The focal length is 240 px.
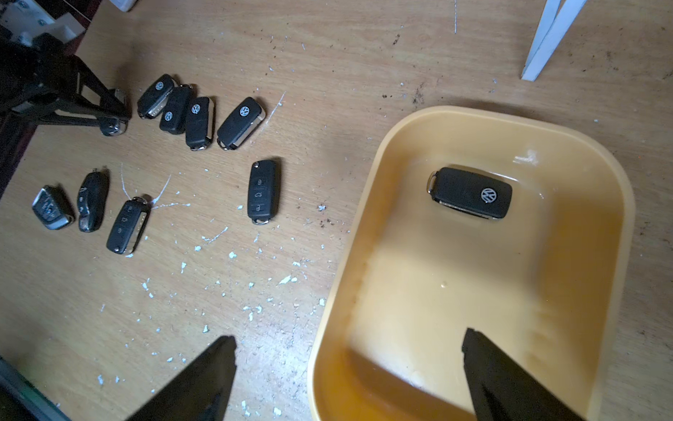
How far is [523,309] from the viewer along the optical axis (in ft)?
0.657

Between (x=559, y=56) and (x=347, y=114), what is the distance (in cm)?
22.0

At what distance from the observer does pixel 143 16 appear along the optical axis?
432 millimetres

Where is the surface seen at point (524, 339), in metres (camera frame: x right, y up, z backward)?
(0.157, -0.100, -0.196)

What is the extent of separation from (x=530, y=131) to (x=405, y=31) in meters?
0.194

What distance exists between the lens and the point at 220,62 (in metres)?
0.358

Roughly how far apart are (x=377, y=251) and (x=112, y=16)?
625 millimetres

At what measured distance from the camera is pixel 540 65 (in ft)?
0.706

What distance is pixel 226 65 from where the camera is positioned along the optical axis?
0.353 m

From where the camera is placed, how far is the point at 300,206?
27.4 cm

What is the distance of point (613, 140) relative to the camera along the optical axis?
208 millimetres

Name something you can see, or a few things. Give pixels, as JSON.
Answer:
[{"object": "yellow storage box", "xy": [367, 204]}]

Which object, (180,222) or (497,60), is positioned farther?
(180,222)

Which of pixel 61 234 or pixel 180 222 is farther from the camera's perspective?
pixel 61 234

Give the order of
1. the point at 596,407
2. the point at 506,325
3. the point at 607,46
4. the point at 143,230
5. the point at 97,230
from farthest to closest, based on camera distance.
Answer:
the point at 97,230
the point at 143,230
the point at 607,46
the point at 506,325
the point at 596,407

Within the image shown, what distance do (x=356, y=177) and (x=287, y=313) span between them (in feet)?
0.500

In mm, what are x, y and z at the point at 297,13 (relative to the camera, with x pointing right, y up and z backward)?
(-53, 257, -338)

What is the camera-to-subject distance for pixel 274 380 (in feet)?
0.799
